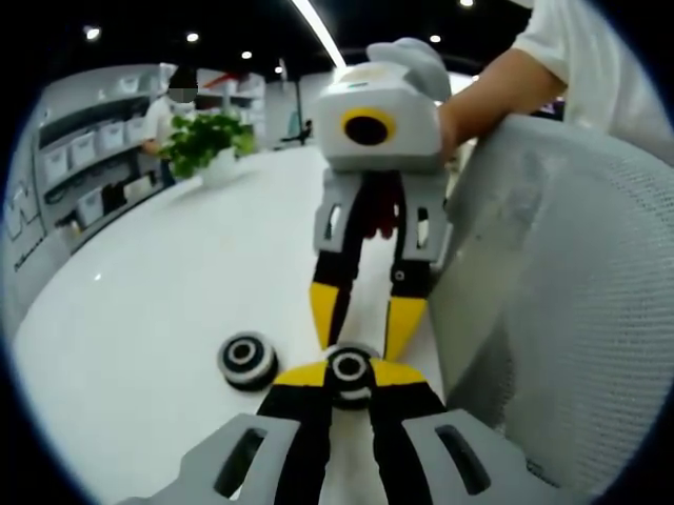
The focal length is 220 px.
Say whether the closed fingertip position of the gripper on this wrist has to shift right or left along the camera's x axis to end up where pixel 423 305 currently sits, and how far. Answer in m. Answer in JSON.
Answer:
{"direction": "right", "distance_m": 0.043}

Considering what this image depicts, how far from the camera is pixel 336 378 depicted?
0.117m

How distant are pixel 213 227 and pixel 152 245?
152 mm

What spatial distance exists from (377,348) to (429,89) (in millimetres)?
173

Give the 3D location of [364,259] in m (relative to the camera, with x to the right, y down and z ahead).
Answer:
(0.023, 0.001, 0.253)

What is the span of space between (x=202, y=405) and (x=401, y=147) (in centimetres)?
21.2

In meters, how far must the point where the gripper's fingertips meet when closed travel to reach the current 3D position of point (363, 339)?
0.048

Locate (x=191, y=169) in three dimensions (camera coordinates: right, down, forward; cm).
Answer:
(-52.8, -30.6, 59.4)

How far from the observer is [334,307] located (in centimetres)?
14.1

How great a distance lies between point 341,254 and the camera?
5.76 inches

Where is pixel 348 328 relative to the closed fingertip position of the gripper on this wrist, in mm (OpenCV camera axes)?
(-1, -3, 56)

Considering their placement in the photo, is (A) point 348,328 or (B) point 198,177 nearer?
(A) point 348,328

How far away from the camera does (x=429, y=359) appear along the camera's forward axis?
14.1cm

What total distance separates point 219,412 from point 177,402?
40 millimetres

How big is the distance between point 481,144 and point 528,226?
0.383 feet

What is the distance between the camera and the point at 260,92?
129.72 inches

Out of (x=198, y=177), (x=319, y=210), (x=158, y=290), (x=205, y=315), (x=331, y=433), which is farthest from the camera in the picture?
(x=198, y=177)

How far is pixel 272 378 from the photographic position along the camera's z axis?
0.130 m

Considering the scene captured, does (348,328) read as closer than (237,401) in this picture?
No

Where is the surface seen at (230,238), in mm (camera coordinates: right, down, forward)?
(-180, -32, 319)

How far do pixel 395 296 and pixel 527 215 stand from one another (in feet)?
0.443

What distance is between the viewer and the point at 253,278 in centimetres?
23.2

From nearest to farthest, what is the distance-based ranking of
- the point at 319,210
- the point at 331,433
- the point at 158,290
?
1. the point at 331,433
2. the point at 319,210
3. the point at 158,290

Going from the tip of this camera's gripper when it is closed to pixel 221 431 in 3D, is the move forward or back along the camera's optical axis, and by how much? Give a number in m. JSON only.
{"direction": "back", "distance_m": 0.069}

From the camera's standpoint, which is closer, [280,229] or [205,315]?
[205,315]

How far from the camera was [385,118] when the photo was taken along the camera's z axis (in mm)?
94

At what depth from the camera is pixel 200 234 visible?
0.346 meters
